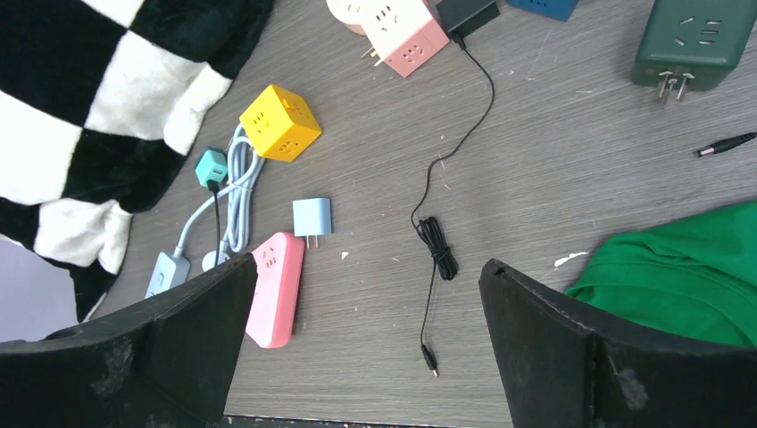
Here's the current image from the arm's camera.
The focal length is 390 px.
**Question:** If the gripper's shell got scuffed by the pink triangular power strip, which side, left or right in the camera's view, would the scuff least likely be on?
**Answer:** Right

**Question:** Suppose the pink triangular power strip is slid to the left in the camera's view while the gripper stays still. Relative to the gripper, is the pink triangular power strip moving away from it or toward it?
**Answer:** Away from it

